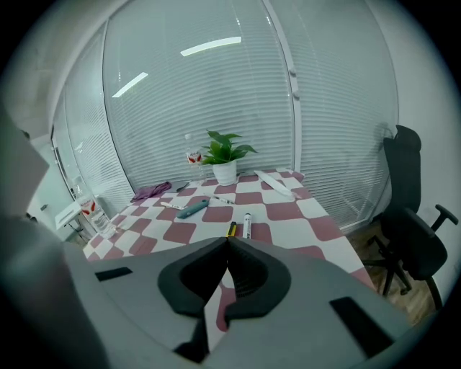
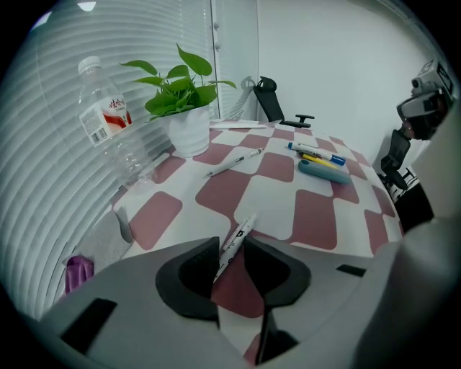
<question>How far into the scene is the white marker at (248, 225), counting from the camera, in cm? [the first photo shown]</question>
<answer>Around 22.0 cm.</answer>
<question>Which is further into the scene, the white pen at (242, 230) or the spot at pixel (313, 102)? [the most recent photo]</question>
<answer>The more distant is the spot at pixel (313, 102).</answer>
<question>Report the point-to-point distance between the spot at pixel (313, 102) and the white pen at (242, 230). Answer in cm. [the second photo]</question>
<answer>Looks like 185.9 cm.</answer>
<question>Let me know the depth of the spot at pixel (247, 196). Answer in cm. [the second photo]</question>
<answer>I'd say 15.2 cm.</answer>
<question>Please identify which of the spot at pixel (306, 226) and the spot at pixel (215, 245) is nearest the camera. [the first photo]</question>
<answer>The spot at pixel (215, 245) is nearer the lens.</answer>
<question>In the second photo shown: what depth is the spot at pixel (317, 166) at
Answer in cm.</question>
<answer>About 16.8 cm.</answer>
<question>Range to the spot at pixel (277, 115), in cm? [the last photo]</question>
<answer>About 113.2 cm from the camera.</answer>
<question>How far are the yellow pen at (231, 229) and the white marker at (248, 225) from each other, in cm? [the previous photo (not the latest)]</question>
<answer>That's roughly 3.7 cm.</answer>
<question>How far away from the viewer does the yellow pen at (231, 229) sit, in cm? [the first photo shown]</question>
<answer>The camera is 22.1 cm from the yellow pen at (231, 229).</answer>
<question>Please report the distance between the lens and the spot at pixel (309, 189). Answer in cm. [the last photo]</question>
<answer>Close to 15.3 cm.</answer>
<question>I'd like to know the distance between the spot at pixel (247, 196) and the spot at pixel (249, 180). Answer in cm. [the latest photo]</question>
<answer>About 3.4 cm, straight-line.</answer>
